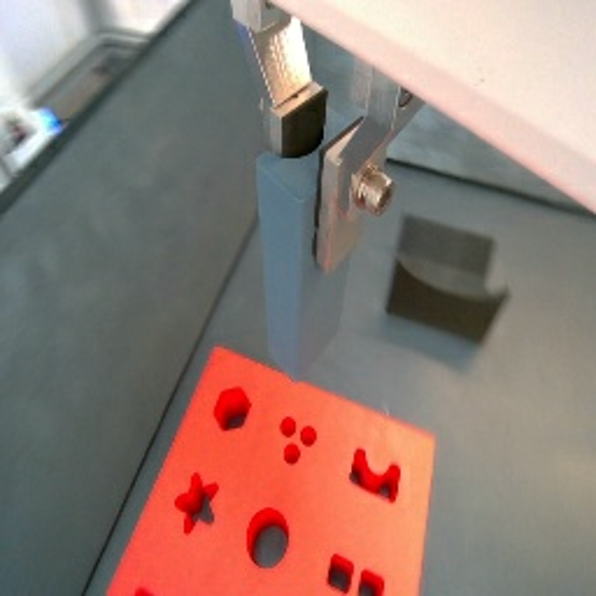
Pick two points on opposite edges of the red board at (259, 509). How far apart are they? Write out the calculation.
Actual span: about 22.7 cm
Endpoints: (163, 470), (419, 575)
Span in pixels = sqrt((419 - 163)^2 + (575 - 470)^2) = 277 px
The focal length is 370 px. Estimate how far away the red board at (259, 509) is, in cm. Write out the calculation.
Depth = focal length * actual span / span in pixels = 370 * 22.7 / 277 = 30.3 cm
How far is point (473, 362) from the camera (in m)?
0.427
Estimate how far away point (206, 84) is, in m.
0.507
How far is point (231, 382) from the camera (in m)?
0.369
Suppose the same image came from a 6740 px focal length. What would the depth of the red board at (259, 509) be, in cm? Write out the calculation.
Depth = focal length * actual span / span in pixels = 6740 * 22.7 / 277 = 552.3 cm
